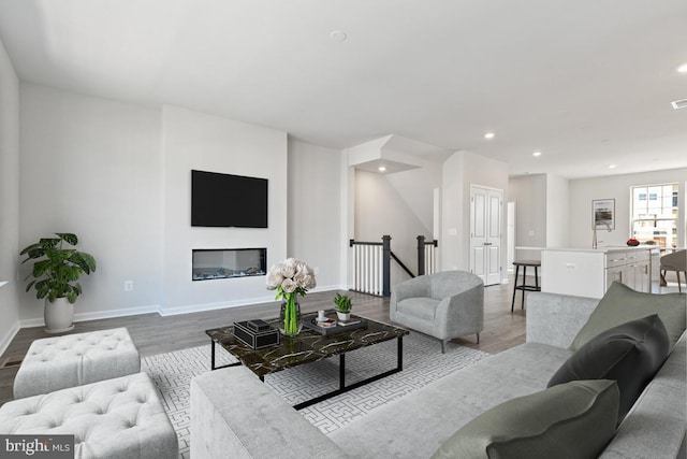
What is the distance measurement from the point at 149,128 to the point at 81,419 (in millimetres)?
4122

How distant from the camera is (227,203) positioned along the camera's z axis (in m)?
4.84

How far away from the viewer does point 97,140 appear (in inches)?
164

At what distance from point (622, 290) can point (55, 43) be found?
4.72m

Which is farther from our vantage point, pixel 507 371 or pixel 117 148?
pixel 117 148

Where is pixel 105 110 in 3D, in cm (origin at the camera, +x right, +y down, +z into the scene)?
(-301, -151, 422)

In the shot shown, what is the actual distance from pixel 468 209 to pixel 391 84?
3679 mm

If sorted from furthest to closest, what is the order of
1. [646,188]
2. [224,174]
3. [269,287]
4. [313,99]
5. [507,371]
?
[646,188] > [224,174] > [313,99] > [269,287] > [507,371]

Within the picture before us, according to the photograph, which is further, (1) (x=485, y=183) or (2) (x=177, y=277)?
(1) (x=485, y=183)

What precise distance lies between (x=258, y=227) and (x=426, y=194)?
4.17 meters

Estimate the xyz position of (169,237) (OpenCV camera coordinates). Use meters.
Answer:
(-2.30, 0.10, 4.39)

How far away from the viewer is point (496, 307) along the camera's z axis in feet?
16.4

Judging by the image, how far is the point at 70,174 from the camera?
4000 millimetres

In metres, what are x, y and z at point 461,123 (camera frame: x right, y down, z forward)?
(1.72, -1.55, 4.87)

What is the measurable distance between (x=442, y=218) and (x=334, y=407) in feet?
17.6

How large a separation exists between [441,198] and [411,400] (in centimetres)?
599

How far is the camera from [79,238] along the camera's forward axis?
13.3ft

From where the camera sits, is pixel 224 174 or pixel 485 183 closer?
pixel 224 174

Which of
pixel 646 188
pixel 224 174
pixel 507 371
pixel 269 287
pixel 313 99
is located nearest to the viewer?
pixel 507 371

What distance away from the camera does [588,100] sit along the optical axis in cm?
399

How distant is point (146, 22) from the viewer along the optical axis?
264 centimetres

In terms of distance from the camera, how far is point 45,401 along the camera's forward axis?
1491mm

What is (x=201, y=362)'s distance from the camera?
2.79m
